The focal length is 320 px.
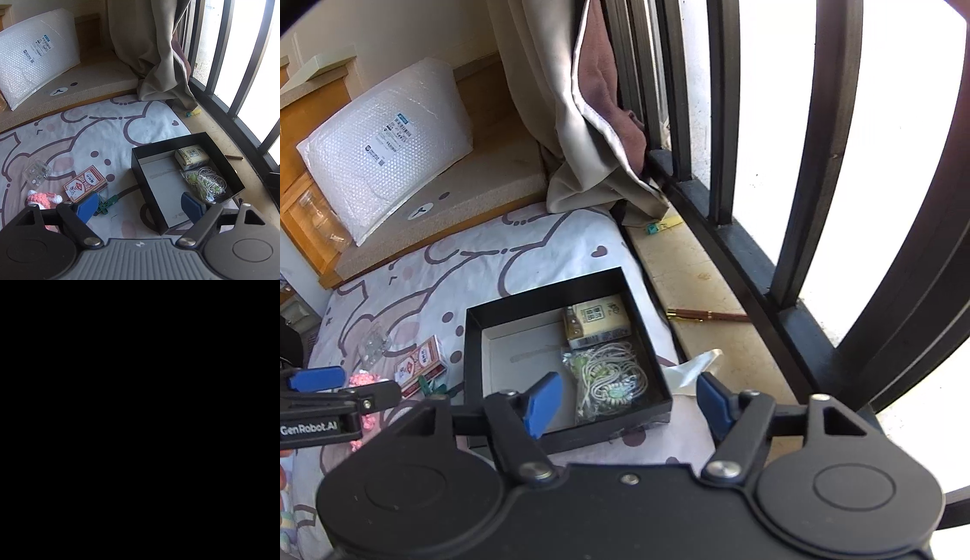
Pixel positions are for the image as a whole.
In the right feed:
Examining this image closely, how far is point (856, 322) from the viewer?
0.261 meters

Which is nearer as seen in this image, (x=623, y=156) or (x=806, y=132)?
(x=806, y=132)

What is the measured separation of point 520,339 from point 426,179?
548 mm

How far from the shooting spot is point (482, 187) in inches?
21.80

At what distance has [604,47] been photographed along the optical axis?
437 millimetres

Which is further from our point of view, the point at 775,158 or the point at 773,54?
the point at 775,158

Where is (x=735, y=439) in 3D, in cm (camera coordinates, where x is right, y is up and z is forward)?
(2.4, -3.2, 6.5)

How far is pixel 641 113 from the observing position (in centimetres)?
52.9

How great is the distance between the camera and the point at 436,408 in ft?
0.251

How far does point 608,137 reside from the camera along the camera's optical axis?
0.449 m

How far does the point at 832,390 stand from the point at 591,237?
1.357 ft

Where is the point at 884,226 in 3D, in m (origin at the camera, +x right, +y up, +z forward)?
(0.210, 0.061, 0.200)

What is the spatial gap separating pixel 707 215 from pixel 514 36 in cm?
55.4

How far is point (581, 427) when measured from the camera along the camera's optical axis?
261mm

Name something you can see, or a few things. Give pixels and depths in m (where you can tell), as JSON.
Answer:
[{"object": "black open box", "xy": [473, 336], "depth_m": 0.347}, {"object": "red card box", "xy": [420, 363], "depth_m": 0.363}, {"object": "tan packet", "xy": [597, 325], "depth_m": 0.370}, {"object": "stone window ledge", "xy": [693, 284]}, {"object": "brown pen", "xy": [707, 315], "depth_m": 0.450}]

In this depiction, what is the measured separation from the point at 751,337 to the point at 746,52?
0.358m

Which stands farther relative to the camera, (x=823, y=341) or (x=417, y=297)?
(x=417, y=297)

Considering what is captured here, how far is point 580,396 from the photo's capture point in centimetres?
31.1
